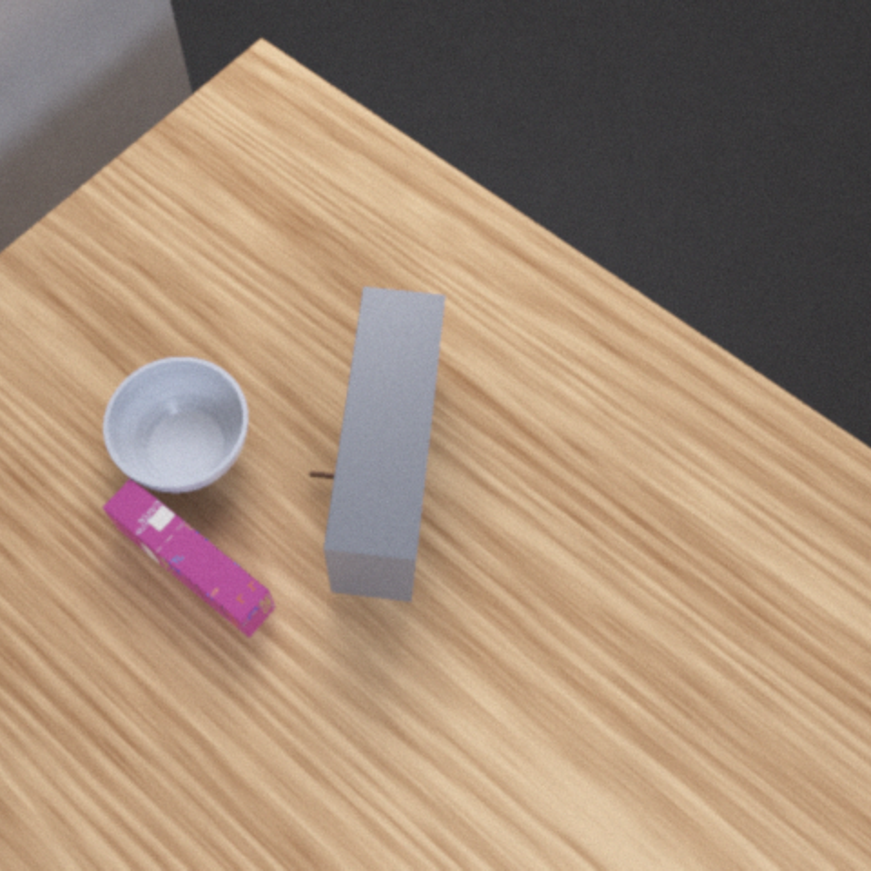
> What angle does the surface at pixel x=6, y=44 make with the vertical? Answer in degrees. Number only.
0
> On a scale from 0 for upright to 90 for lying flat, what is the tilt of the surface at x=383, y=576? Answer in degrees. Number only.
0
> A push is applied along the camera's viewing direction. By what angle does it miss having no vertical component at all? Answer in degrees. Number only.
66
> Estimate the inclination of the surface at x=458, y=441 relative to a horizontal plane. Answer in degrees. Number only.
0
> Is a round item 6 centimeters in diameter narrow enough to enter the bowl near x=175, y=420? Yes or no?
yes
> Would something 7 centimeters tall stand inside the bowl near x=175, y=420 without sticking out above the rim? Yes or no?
no
